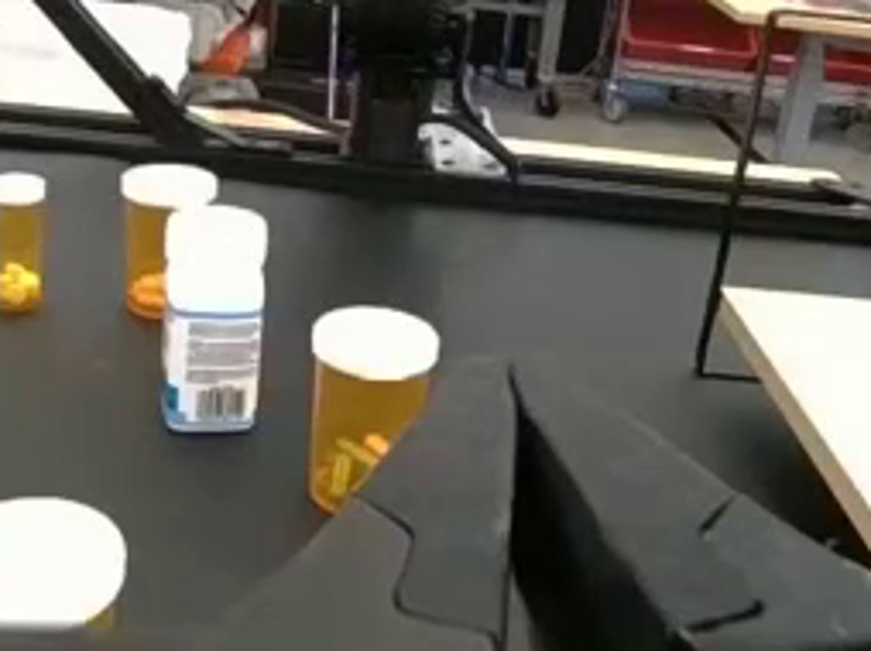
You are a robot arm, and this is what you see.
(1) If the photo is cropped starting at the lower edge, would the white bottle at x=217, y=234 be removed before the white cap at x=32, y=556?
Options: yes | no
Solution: no
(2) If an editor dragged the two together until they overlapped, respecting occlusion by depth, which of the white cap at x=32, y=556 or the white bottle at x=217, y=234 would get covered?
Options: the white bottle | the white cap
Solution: the white bottle
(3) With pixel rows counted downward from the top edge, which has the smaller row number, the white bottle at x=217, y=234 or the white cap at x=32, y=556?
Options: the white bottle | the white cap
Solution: the white bottle
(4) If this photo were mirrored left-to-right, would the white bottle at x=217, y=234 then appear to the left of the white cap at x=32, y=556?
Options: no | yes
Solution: yes
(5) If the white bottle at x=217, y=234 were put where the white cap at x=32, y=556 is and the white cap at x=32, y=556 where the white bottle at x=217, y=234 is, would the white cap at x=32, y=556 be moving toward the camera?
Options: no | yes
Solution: no
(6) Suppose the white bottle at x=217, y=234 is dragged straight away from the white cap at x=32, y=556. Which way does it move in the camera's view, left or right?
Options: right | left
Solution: right
